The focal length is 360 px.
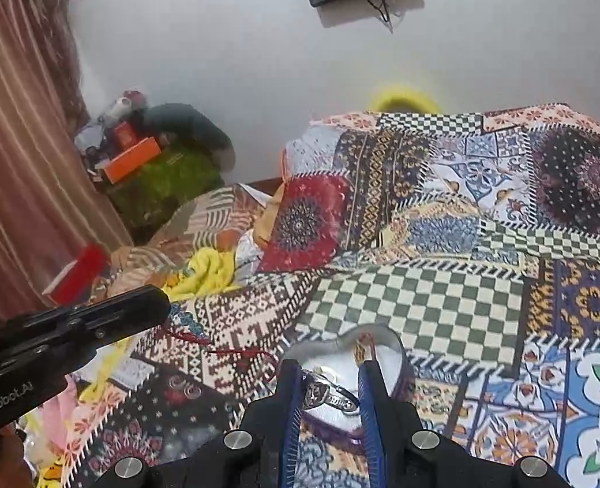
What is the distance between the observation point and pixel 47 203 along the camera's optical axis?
1548mm

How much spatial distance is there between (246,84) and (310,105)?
327mm

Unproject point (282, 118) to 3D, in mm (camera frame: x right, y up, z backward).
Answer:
(-87, 590, -1600)

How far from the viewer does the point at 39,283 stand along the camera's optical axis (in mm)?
1501

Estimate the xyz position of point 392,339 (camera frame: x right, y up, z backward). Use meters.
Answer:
(0.071, -0.073, -0.260)

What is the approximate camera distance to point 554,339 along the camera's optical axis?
23.0 centimetres

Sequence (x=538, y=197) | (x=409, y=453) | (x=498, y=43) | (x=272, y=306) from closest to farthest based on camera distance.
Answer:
(x=409, y=453), (x=272, y=306), (x=538, y=197), (x=498, y=43)

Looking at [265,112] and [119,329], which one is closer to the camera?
[119,329]

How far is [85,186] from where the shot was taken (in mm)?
1679

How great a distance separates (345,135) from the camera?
712mm

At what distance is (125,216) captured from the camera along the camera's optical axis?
1780mm

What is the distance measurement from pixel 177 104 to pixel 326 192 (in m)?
1.279

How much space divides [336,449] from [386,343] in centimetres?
9.0

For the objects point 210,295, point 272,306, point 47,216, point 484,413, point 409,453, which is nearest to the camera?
point 409,453

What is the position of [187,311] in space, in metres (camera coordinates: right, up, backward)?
(-0.144, -0.082, -0.430)

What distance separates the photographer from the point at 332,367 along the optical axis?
0.873 feet

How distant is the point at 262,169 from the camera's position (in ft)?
6.007

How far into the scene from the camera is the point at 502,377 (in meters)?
0.225

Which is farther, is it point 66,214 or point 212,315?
point 66,214

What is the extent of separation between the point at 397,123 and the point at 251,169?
1202 mm

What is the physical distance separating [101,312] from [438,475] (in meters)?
0.147

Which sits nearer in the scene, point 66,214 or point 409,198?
point 409,198

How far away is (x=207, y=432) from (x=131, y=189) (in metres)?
1.584
